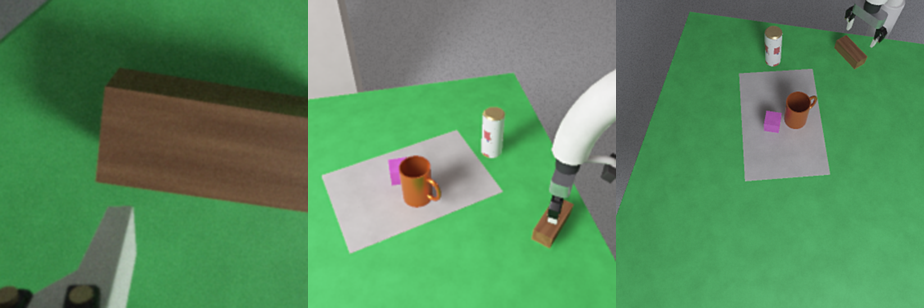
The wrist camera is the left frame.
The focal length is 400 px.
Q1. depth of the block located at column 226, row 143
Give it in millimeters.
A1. 171 millimeters

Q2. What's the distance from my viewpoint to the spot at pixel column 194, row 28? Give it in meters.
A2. 0.186 meters

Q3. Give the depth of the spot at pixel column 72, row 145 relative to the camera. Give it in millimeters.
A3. 217 millimeters

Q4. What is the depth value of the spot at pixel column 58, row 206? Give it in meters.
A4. 0.233 meters

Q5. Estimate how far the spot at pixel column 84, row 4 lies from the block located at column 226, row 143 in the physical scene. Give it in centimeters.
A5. 9.3 centimeters

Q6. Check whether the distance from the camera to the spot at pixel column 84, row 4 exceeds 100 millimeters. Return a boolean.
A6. true

